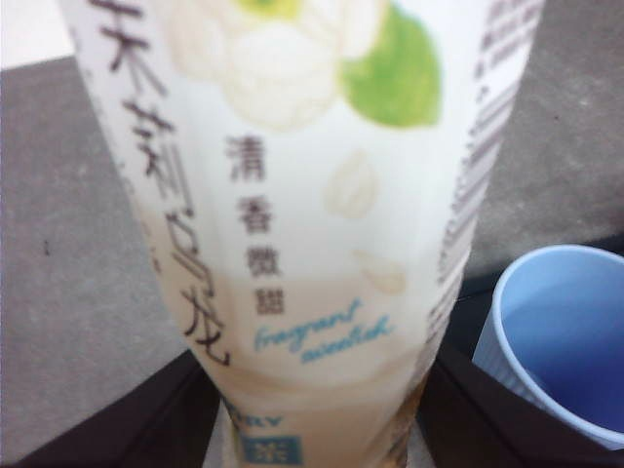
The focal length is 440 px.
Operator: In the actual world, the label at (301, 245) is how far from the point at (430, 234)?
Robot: Roughly 0.018 m in a straight line.
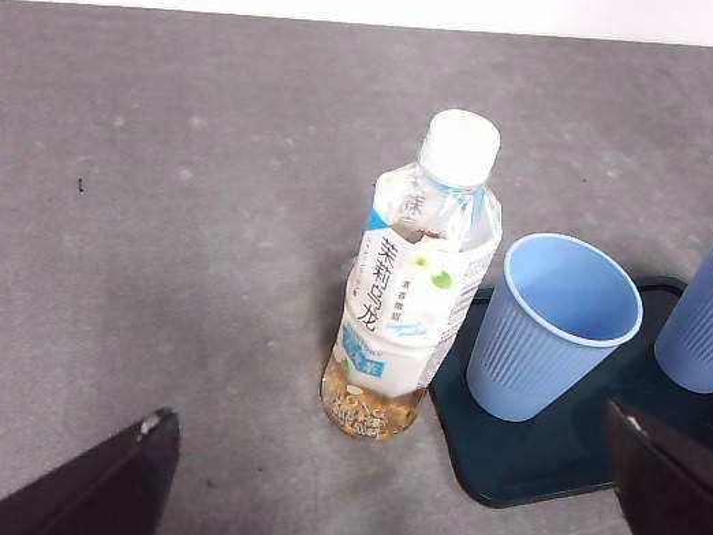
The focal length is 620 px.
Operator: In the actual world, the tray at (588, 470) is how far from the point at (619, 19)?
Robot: Roughly 0.642 m in a straight line.
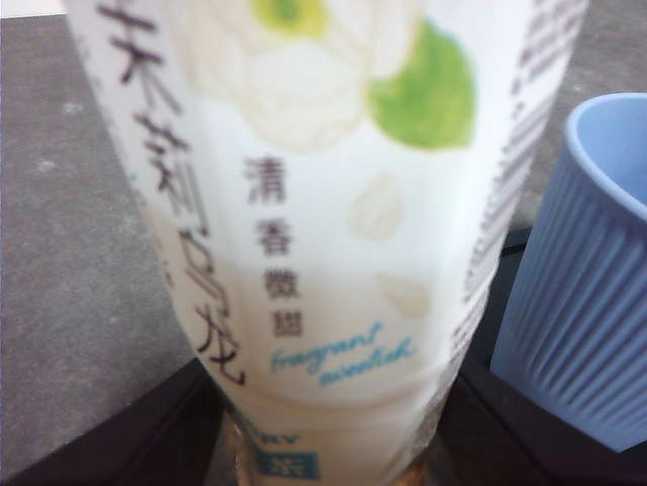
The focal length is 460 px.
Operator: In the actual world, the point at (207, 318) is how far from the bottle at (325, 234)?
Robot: Roughly 0.026 m in a straight line.
